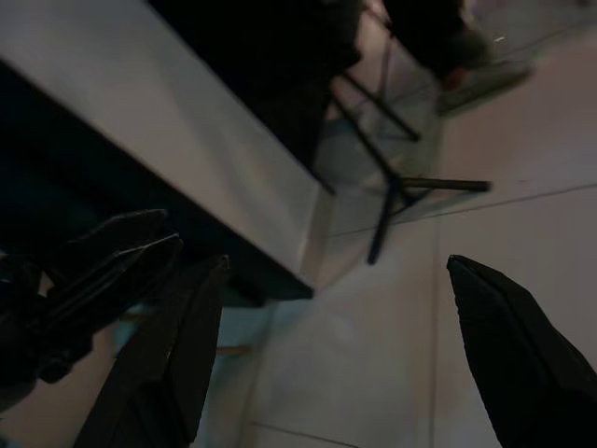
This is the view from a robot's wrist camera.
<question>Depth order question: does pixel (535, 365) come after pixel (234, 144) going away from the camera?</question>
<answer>no</answer>
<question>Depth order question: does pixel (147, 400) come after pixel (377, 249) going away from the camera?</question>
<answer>no</answer>
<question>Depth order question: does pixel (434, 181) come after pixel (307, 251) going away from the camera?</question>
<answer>no</answer>
